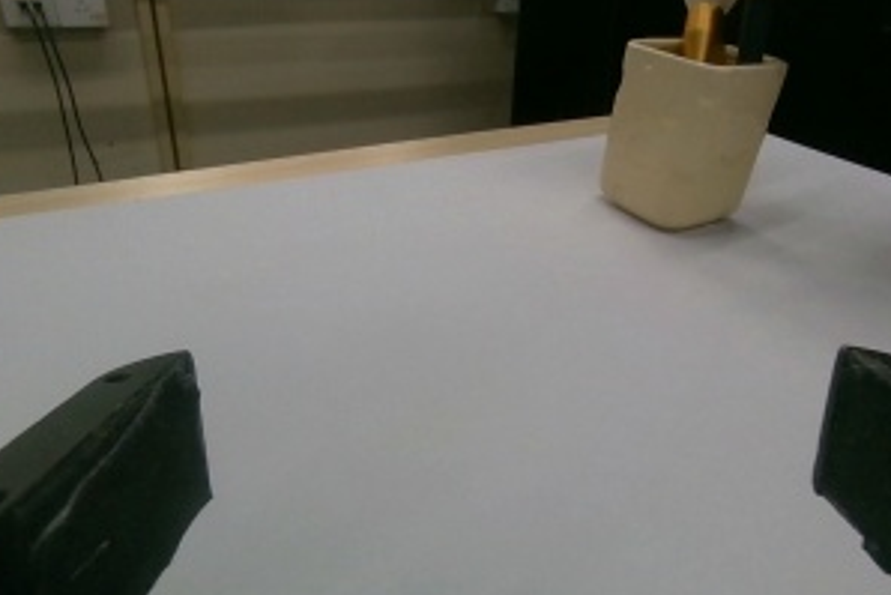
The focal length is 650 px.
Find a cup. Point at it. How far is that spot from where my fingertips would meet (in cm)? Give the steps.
Where the fingertips would meet: pixel (501, 375), depth ~ 11.4 cm
Cup: pixel (695, 106), depth ~ 39.2 cm
Ahead = object depth - fingertip depth = 39.2 - 11.4 = 27.8 cm
Right of the fingertips ~ 14.1 cm
Down from the fingertips ~ -14.5 cm
Straight-line distance = sqrt(ahead**2 + right**2 + down**2) = sqrt(27.8**2 + 14.1**2 + (-14.5)**2) = 34.4 cm
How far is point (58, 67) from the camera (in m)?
1.238
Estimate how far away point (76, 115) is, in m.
1.303
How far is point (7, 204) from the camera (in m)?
0.446
